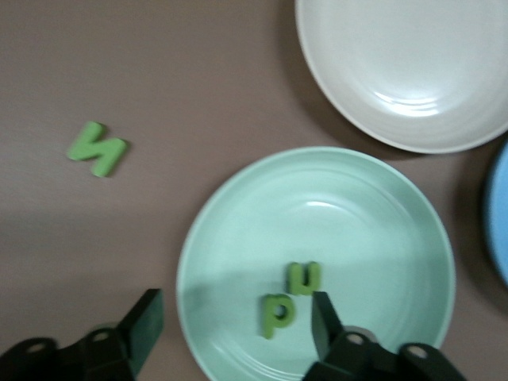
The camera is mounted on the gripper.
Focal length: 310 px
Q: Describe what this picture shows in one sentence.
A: A robot gripper hovers over a brownish table with a mint green plate holding two green letters, another green letter on the table, and parts of a white plate and a blue dish.
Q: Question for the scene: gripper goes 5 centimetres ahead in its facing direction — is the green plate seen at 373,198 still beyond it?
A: yes
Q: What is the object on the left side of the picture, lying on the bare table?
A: A green letter N
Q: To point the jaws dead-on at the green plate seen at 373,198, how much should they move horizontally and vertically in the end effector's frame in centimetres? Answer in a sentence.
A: 10 centimetres to the right and 5 centimetres up should do it.
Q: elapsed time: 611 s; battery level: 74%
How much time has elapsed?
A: The elapsed time is 611 seconds.
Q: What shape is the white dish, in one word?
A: Round
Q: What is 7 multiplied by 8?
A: 7 multiplied by 8 is 56.
